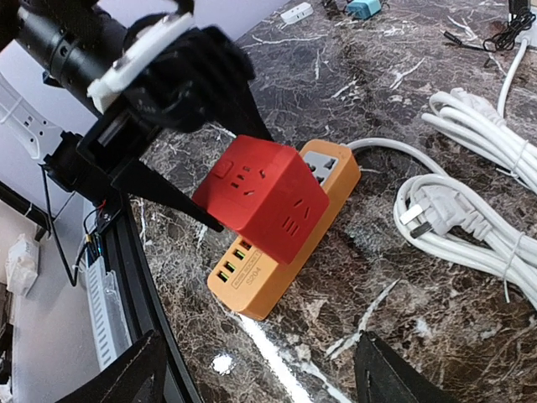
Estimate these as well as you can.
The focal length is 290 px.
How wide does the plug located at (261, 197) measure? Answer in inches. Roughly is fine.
roughly 3 inches

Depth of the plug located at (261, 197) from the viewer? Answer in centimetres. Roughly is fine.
roughly 16 centimetres

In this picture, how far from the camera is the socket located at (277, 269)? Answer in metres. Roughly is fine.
roughly 0.20 metres

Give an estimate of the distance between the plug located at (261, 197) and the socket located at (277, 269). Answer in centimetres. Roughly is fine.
roughly 7 centimetres

